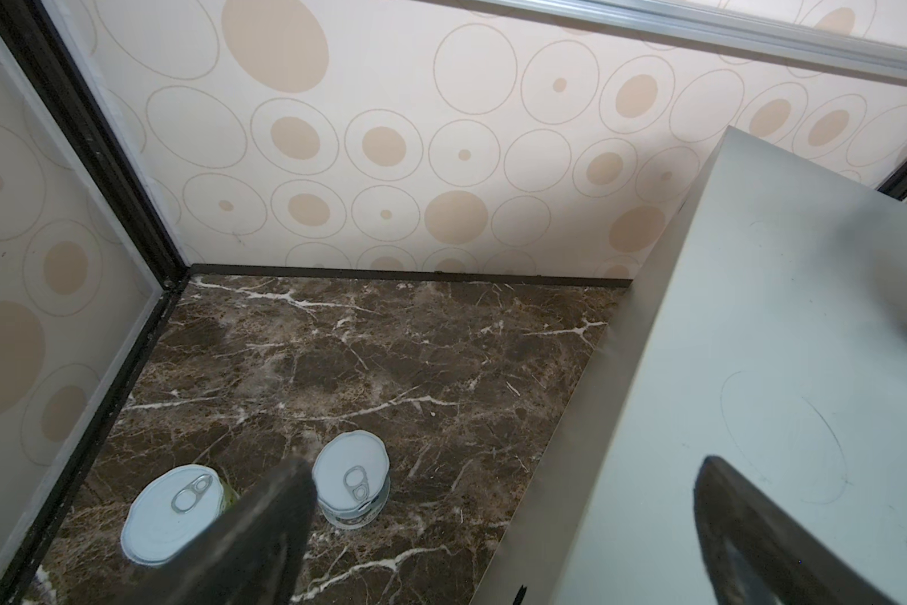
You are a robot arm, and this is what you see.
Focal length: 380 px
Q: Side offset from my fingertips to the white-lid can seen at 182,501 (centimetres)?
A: Left by 29.3 cm.
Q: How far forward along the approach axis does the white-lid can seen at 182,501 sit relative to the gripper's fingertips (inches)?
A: 6.6 in.
